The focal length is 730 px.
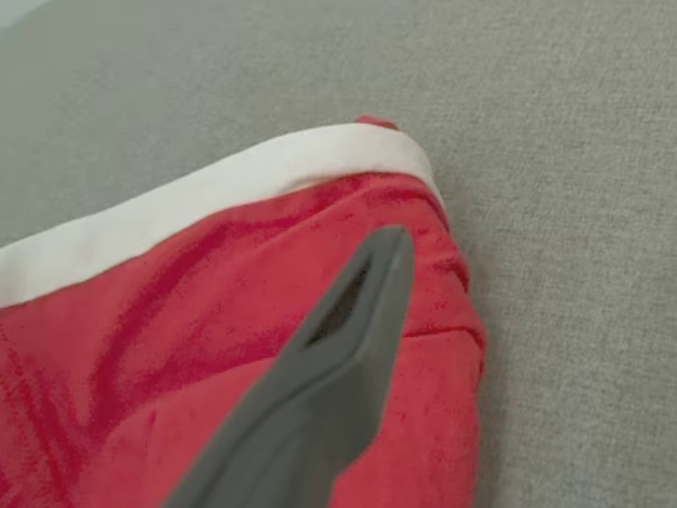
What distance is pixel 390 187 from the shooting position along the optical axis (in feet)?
0.76

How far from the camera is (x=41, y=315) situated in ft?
0.88

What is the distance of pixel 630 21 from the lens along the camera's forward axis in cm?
28.3

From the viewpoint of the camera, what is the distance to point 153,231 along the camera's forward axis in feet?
0.84

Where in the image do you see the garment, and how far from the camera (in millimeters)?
[214,355], 244 millimeters

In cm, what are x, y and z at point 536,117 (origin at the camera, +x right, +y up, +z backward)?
(7.6, 5.3, -27.9)

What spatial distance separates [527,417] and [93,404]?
0.429 ft

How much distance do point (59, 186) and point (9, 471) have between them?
21.6cm

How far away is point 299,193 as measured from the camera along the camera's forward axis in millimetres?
242

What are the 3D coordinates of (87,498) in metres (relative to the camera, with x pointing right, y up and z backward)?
(-0.068, -0.068, -0.249)

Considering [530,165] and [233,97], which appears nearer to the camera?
[530,165]

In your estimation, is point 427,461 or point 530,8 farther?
point 530,8

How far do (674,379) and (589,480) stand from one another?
37 millimetres

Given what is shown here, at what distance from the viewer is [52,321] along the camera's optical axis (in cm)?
26.8

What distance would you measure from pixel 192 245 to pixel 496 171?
0.11m

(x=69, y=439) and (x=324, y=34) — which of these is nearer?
(x=69, y=439)

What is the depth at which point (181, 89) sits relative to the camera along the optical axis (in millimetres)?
443

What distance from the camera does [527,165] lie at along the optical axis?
0.27 metres
